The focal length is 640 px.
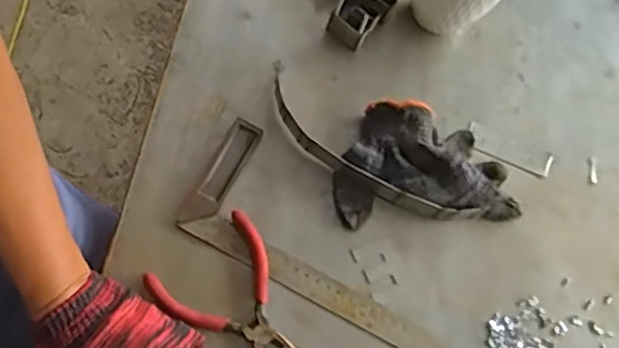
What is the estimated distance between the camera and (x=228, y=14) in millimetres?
624

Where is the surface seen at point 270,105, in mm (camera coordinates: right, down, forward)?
(-39, -62, 595)

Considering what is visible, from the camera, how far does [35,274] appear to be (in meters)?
0.443

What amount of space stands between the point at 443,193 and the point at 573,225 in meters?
0.132

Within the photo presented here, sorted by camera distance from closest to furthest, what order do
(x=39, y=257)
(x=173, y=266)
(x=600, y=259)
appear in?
(x=39, y=257), (x=173, y=266), (x=600, y=259)

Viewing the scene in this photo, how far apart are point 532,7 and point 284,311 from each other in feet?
1.272

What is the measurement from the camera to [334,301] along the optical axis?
54.9 cm

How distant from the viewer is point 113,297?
49.4 cm

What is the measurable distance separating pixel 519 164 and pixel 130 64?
1.009m

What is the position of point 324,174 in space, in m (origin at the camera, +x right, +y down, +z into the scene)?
(0.010, 0.001, 0.590)

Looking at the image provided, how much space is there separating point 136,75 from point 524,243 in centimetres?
102.9

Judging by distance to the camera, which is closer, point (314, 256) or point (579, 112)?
point (314, 256)

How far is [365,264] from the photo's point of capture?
566mm

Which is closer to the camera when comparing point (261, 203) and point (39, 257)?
point (39, 257)

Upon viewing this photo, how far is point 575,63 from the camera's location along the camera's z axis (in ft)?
2.200

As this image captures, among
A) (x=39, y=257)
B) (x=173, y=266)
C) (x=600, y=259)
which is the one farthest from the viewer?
(x=600, y=259)

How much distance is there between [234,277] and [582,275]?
0.303m

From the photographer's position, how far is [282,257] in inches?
21.83

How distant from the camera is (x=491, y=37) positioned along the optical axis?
0.663 m

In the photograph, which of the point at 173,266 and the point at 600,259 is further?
the point at 600,259

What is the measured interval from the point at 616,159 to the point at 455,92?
0.156 meters

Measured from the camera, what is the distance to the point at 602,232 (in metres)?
0.614

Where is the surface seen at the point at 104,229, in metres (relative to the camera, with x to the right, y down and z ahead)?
(-0.189, 0.051, 0.570)
